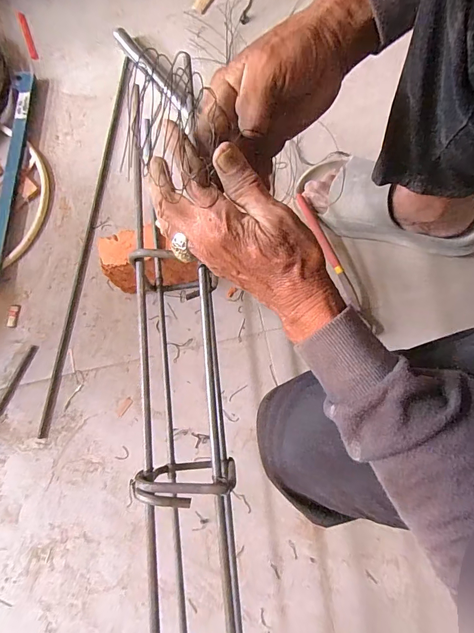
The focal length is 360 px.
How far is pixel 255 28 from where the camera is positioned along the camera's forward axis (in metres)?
0.64

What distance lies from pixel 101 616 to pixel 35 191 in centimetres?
61.0

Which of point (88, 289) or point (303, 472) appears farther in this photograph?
point (88, 289)

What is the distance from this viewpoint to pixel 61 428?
0.51m

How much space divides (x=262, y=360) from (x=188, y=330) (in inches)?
4.61

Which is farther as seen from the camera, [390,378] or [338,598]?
[338,598]

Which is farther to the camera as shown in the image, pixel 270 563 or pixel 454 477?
pixel 270 563

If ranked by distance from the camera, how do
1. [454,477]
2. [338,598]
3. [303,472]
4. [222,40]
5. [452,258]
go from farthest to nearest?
[222,40], [452,258], [338,598], [303,472], [454,477]

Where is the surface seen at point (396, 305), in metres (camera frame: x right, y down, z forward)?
(0.237, -0.017, 0.540)

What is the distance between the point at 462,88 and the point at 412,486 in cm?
24.8

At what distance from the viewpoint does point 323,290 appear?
25.2 cm

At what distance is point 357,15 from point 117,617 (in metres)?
0.67

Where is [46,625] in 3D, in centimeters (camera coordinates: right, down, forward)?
(-23.7, 38.4, 45.3)

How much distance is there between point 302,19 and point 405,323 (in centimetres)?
40.3

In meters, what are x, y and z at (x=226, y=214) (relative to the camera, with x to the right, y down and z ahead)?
(-0.007, -0.068, 0.242)

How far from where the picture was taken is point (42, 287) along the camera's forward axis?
1.790 ft

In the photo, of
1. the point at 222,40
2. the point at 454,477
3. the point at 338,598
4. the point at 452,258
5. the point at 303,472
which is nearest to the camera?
the point at 454,477

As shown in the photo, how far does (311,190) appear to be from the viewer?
1.779 feet

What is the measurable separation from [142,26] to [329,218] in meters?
0.52

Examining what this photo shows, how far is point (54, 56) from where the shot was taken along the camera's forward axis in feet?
2.09

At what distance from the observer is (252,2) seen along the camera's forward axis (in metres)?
0.65

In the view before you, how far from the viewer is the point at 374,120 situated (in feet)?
1.95

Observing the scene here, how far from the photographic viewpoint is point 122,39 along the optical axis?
2.034 feet
